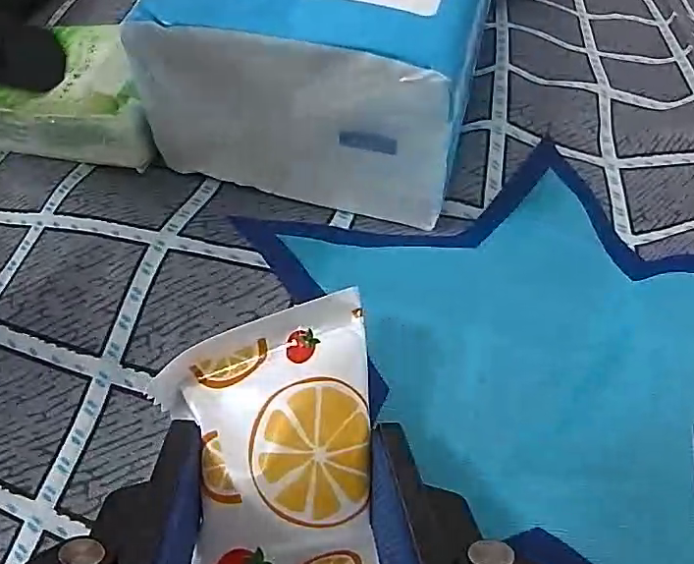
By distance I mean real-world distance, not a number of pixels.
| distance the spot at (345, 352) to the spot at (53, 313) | 0.082 m |
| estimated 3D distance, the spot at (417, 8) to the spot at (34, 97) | 0.127 m |
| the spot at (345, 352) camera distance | 0.119 m |
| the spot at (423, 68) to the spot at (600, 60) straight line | 0.147 m |
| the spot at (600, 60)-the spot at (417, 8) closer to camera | the spot at (417, 8) |
